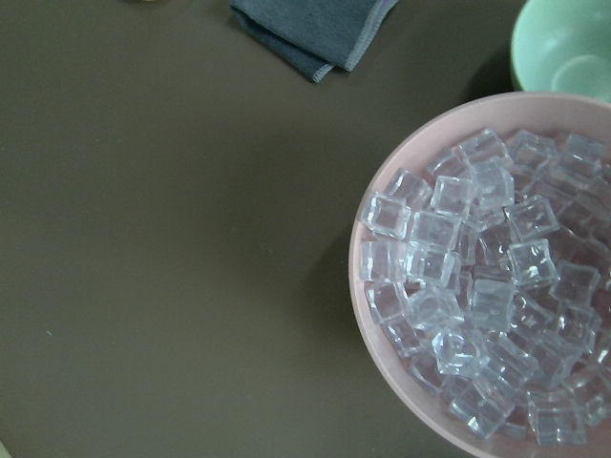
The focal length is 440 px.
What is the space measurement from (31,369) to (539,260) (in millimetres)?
412

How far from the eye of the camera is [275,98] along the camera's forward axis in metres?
0.39

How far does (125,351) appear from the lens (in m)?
0.37

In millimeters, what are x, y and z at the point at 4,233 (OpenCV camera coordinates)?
(-284, 5, 414)

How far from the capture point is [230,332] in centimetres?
35.4

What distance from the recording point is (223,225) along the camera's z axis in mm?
375

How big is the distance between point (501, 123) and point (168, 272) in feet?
0.92

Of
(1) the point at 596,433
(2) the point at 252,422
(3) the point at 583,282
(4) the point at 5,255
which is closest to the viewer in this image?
(1) the point at 596,433

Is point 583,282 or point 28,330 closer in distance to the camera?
point 583,282

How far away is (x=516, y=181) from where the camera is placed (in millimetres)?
286

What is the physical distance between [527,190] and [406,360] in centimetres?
13.4

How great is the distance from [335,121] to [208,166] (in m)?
0.12

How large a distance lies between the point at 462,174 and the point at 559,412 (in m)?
0.15

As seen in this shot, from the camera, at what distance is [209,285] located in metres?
0.37

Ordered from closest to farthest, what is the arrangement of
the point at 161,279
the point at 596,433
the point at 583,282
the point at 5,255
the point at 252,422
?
the point at 596,433 → the point at 583,282 → the point at 252,422 → the point at 161,279 → the point at 5,255

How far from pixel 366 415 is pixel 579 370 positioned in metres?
0.14

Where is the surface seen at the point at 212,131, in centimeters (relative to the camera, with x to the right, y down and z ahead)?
(-8.4, -8.6, 39.5)

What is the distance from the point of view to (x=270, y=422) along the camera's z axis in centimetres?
33.4

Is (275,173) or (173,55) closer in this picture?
(275,173)

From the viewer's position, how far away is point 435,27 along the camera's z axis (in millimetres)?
375

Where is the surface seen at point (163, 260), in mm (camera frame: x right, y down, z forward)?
(-123, 28, 379)

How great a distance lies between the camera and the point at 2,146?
1.427 feet

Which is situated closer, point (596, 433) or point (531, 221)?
point (596, 433)
